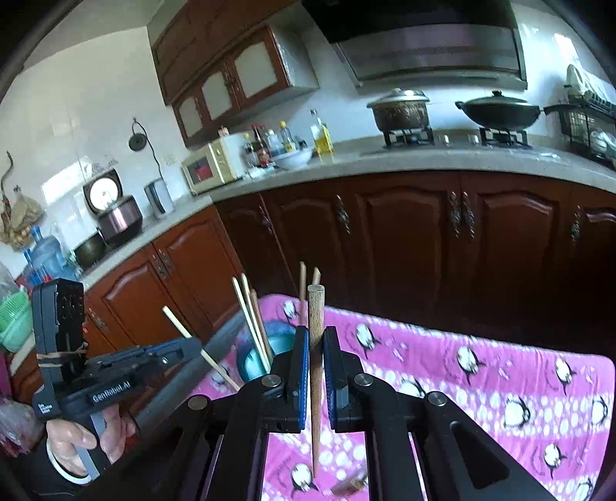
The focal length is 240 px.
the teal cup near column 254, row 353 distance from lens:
37.2 centimeters
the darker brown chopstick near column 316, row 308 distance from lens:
11.0 centimeters
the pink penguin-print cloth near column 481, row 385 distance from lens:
27.2 centimeters
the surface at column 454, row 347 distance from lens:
32.5 centimeters
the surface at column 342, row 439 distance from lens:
30.4 centimeters
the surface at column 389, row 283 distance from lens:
92.1 centimeters
